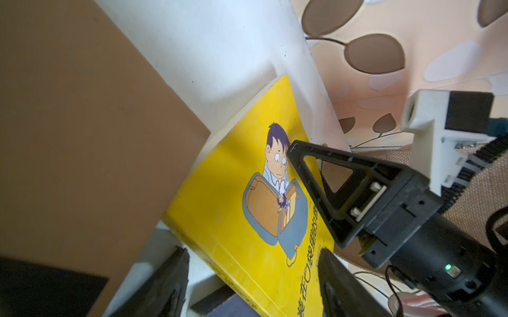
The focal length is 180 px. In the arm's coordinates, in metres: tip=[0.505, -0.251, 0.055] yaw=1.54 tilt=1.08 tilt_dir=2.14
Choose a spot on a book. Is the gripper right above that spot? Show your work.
Book: pixel (242, 213)
Spot straight below the gripper: (238, 252)
Offset right in the picture ~ 0.007 m
Offset up in the picture ~ 0.019 m
Picture right, in the arm's axes = (cos(yaw), sin(yaw)) = (cos(1.54), sin(1.54)) = (0.031, 1.000)
Picture up, in the arm's axes = (-sin(yaw), cos(yaw)) = (-1.000, 0.031)
Move = offset right * picture right + offset up * picture up = 0.007 * (0.031, 1.000) + 0.019 * (-1.000, 0.031) = (-0.019, 0.008) m
Goal = tip + move = (0.505, -0.251) + (-0.019, 0.008) = (0.486, -0.243) m
Distance to move = sqrt((-0.019)**2 + 0.008**2) = 0.021 m
Lined up (within 0.02 m)? 0.021 >= 0.02, so no
